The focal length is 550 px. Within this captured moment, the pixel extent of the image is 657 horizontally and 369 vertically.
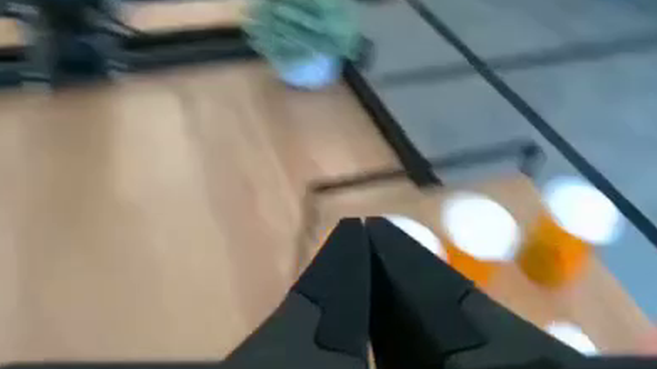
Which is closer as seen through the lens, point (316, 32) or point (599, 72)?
point (316, 32)

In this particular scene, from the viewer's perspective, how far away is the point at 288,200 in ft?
2.022

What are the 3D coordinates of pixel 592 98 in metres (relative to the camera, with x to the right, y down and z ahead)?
(1.137, -0.375, 2.336)

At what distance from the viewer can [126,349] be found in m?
0.471

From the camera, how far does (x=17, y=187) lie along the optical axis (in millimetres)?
579

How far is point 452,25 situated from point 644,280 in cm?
151.3

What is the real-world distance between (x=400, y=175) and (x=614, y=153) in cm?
172.7

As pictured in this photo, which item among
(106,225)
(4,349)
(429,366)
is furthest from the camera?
(106,225)

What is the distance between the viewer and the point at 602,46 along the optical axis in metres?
2.691

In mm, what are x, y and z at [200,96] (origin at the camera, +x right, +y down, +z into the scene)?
(-175, -121, 727)

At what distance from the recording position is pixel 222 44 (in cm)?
79.3

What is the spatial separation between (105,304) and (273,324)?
0.487 metres

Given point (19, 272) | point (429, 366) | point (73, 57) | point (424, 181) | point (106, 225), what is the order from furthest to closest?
1. point (73, 57)
2. point (424, 181)
3. point (106, 225)
4. point (19, 272)
5. point (429, 366)

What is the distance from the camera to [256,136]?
0.685 metres

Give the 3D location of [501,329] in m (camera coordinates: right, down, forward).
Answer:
(0.020, 0.017, 0.063)

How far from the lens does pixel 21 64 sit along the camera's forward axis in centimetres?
69.2

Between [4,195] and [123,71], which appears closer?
[4,195]

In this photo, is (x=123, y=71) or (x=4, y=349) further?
(x=123, y=71)

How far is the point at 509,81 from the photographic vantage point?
92.40 inches

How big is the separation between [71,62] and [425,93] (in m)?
1.686

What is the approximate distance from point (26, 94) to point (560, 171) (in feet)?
5.802

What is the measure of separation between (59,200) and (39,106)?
0.566 feet

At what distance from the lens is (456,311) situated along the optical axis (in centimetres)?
6.7
